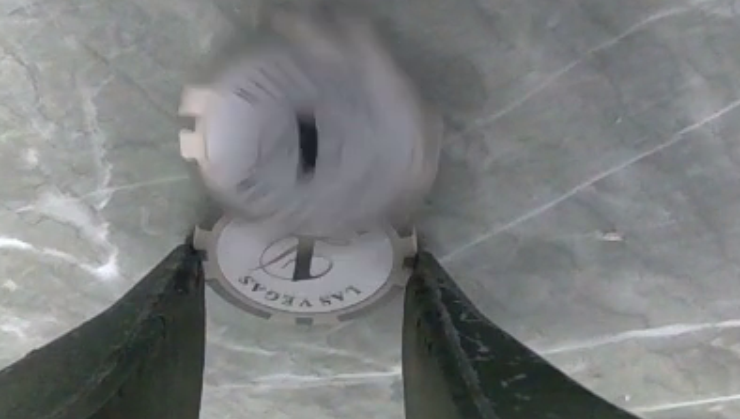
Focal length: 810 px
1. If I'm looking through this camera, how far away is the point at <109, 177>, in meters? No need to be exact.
0.14 meters
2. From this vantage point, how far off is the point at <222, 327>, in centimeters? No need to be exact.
17 centimeters
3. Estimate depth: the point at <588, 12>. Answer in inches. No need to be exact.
4 inches
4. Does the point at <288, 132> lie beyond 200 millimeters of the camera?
no
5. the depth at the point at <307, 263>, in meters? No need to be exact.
0.14 meters
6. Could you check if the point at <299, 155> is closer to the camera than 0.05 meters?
no
